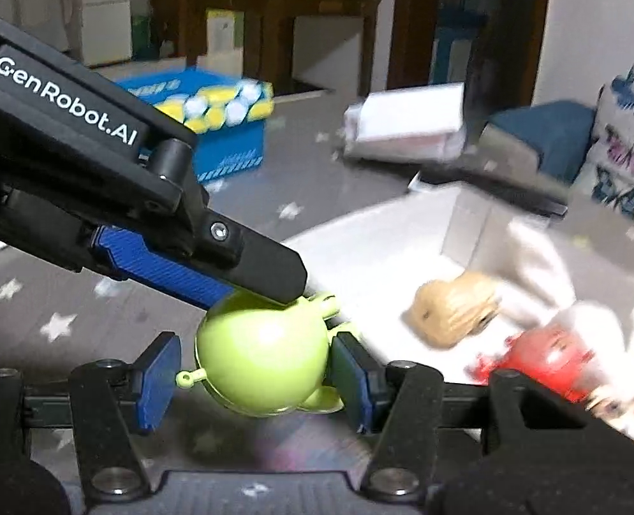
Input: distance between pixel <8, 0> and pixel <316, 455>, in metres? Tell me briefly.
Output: Straight-line distance, pixel <8, 0> to pixel <316, 455>: 4.70 m.
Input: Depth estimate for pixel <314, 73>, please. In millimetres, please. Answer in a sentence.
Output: Relative to the camera, pixel <314, 73> sits at a depth of 2863 mm.
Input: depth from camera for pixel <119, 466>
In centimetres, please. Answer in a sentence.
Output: Pixel <119, 466> is at a depth of 6 cm.
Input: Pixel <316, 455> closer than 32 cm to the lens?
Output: yep
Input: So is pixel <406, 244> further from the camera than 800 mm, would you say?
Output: nope
